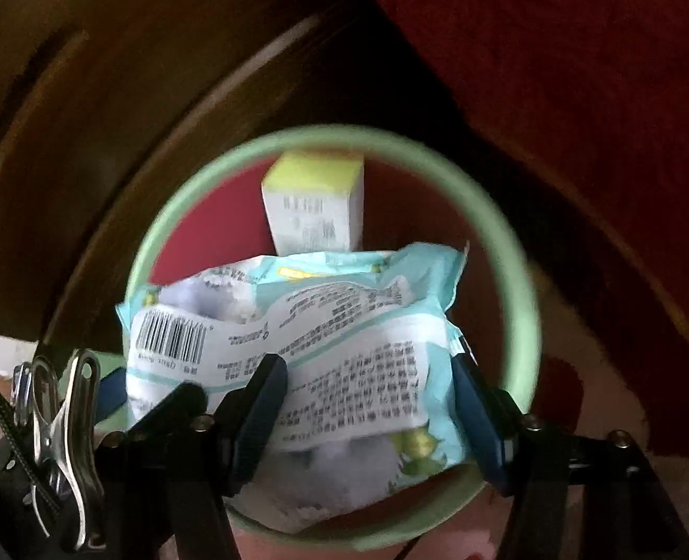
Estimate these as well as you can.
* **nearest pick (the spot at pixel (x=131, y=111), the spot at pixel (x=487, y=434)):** spot at pixel (x=487, y=434)
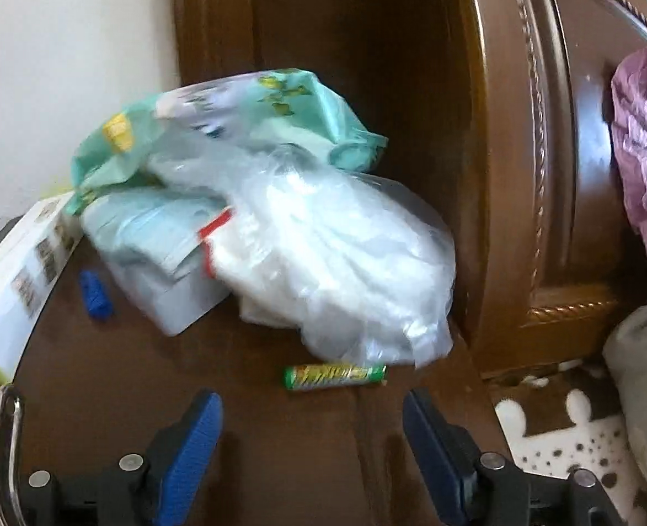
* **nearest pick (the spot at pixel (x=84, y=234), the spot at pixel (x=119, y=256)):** spot at pixel (x=119, y=256)
